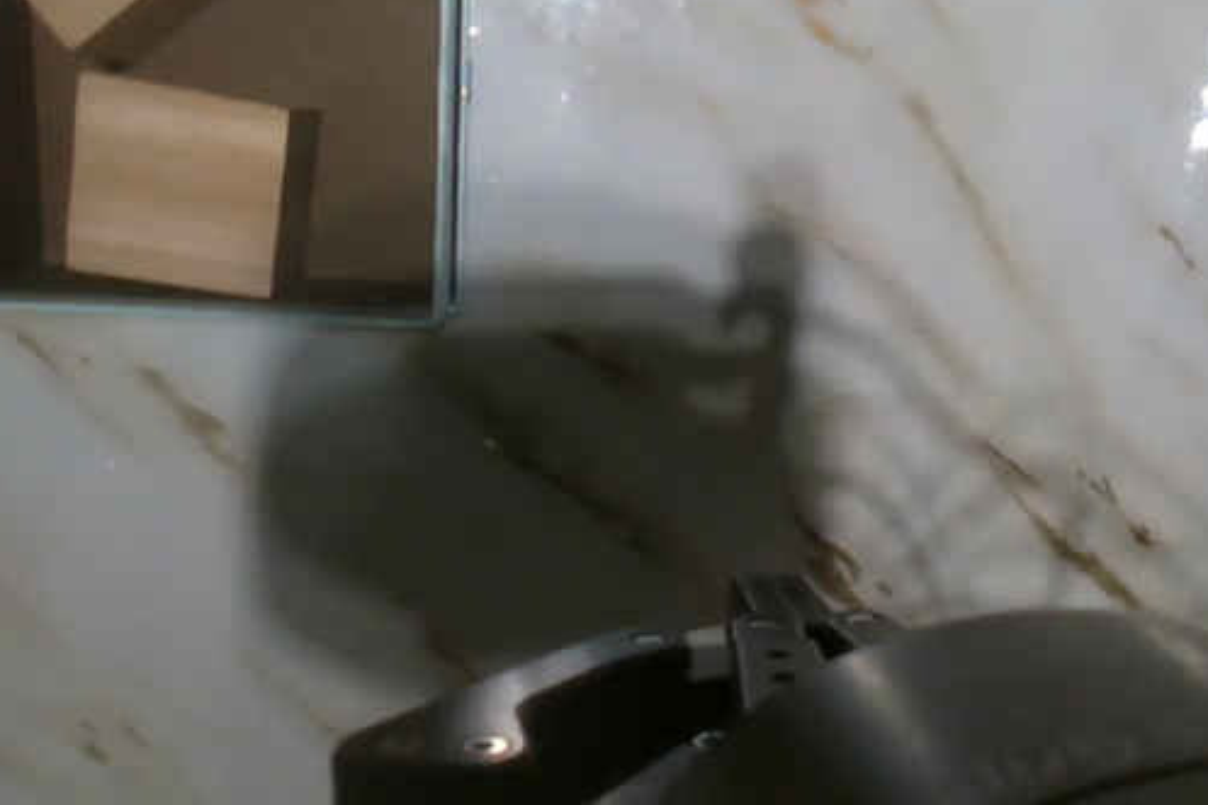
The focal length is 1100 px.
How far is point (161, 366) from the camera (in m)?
0.41
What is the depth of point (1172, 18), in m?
0.40
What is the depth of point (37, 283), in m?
0.35
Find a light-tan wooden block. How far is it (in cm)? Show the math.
Position in the image: (195, 161)
Endpoints: (173, 285), (202, 95)
Size in the image = √((202 - 173)² + (285 - 95)²) = 192 px
Actual size ≈ 5.7 cm
Distance from the camera = focal length · actual size / size in the image = 1100 · 5.7 / 192 = 32.7 cm
